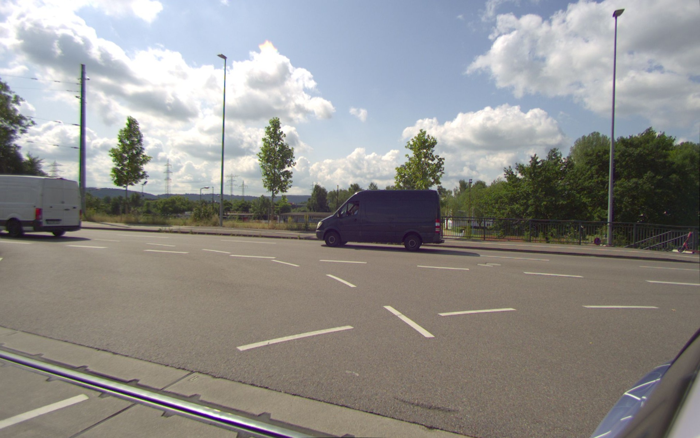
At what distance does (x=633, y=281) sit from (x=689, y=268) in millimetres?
5509

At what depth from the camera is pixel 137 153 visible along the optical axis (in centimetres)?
2914

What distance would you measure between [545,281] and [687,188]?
154 feet

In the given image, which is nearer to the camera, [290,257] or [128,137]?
[290,257]

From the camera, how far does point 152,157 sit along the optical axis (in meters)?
30.2

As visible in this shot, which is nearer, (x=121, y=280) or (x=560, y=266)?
(x=121, y=280)

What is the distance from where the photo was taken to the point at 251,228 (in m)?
26.1

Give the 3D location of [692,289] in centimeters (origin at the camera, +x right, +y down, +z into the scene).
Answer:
(799, 166, 832)

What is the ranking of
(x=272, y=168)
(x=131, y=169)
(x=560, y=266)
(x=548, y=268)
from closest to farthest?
(x=548, y=268), (x=560, y=266), (x=272, y=168), (x=131, y=169)

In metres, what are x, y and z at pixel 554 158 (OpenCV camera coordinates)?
(27.27, -7.11, 47.23)

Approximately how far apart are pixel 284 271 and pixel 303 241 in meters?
10.2

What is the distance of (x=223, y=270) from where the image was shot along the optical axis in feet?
29.1

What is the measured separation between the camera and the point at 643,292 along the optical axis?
767cm

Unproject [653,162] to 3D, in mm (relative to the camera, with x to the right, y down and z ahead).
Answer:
(34464, -5651, 40476)

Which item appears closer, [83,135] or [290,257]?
[290,257]

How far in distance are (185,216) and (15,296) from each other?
76.1 ft

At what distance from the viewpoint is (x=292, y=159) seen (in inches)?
1034

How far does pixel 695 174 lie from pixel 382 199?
45.5 m

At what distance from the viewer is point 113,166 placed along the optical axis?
28.4m

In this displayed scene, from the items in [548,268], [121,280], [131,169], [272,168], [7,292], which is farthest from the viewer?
[131,169]

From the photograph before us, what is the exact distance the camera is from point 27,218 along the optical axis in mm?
14819

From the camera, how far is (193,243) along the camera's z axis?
51.7 feet

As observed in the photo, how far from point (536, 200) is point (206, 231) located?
3662cm
